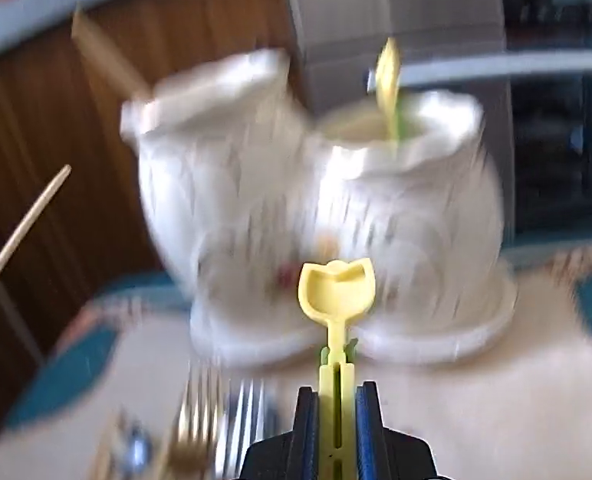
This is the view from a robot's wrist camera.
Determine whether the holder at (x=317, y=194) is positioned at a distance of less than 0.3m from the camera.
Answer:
Yes
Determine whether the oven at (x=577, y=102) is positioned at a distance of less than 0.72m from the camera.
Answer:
Yes
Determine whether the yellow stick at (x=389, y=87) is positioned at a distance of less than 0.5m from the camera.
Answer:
Yes
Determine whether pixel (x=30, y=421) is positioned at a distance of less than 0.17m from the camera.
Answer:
No
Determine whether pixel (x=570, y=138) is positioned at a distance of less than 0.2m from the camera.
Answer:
No
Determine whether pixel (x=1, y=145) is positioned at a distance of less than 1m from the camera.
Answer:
Yes
